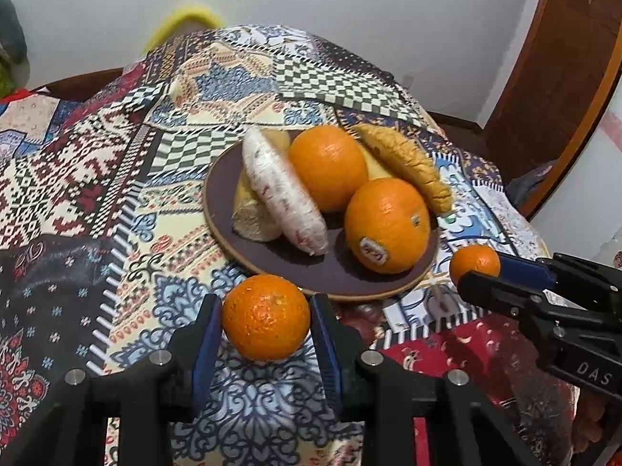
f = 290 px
Prompt: How wide should I open the fingers to get around the small tangerine, in centimeters? No need to be exact.
Response: About 3 centimetres.

Prompt: Judging from the image, how far is the small tangerine at (266, 324) from the patchwork tablecloth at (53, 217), in centimeters? No need to be exact.
Response: About 18 centimetres.

Prompt: Now determine: the small tangerine or the dark round plate, which is farther from the camera?
Response: The dark round plate.

